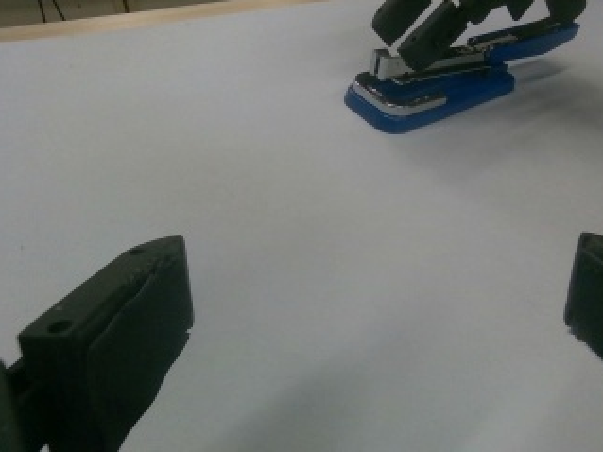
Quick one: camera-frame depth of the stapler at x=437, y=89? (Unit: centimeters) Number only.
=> 27.1
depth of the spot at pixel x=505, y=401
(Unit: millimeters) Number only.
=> 141
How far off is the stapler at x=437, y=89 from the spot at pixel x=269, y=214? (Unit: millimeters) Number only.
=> 153
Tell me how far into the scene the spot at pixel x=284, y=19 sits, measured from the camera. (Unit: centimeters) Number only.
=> 38.5
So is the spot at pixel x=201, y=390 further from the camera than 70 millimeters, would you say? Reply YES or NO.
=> YES.
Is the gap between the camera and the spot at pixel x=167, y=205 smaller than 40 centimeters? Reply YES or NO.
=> YES.
